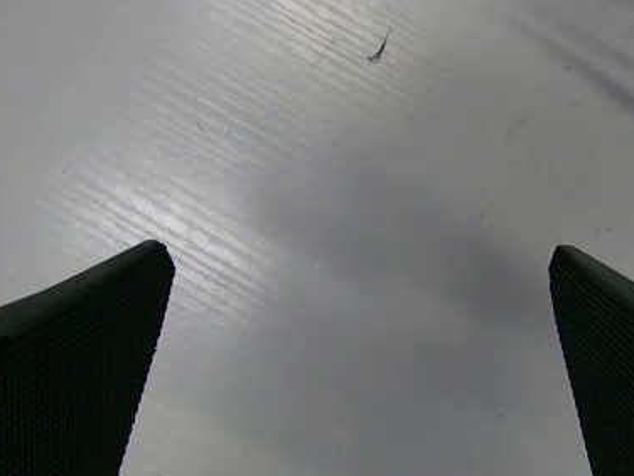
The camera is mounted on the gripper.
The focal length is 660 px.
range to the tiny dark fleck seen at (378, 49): 259 millimetres
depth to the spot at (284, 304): 280 millimetres
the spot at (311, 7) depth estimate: 257 millimetres
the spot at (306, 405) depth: 287 millimetres
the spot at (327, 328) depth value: 281 millimetres
